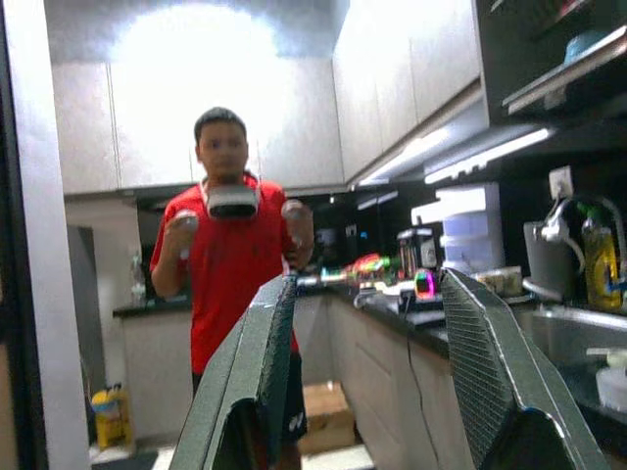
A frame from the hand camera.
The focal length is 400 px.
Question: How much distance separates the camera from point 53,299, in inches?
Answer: 39.1 inches

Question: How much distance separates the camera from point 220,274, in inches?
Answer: 44.7 inches

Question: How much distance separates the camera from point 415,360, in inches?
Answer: 42.7 inches

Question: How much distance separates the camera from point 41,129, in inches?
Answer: 40.5 inches

